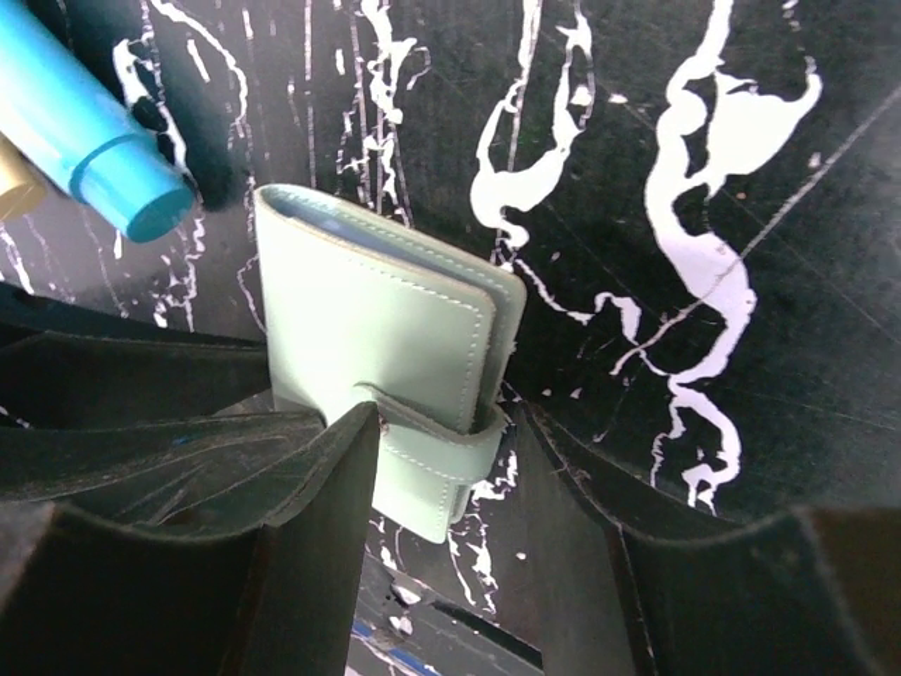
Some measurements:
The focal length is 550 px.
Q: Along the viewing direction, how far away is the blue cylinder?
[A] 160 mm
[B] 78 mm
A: [A] 160 mm
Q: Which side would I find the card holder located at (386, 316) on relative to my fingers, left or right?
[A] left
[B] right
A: [A] left
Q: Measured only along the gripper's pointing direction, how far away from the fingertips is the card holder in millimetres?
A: 15 mm.
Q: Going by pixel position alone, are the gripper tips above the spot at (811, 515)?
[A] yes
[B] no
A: [A] yes
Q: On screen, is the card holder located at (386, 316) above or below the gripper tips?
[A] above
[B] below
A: [A] above
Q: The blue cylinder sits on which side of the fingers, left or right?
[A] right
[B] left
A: [B] left
